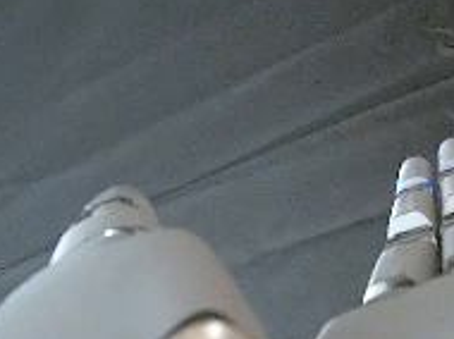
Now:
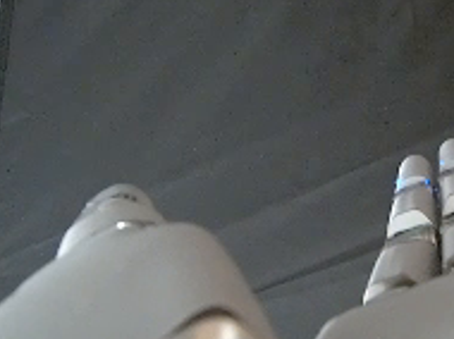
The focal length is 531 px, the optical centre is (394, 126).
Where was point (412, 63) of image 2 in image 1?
out of view
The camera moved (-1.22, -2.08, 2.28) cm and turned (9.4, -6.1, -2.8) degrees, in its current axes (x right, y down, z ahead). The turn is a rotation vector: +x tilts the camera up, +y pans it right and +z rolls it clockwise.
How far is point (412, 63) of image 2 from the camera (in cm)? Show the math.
Same point in image 1: out of view, so can't triangulate
Estimated depth ≈ 65.0 cm
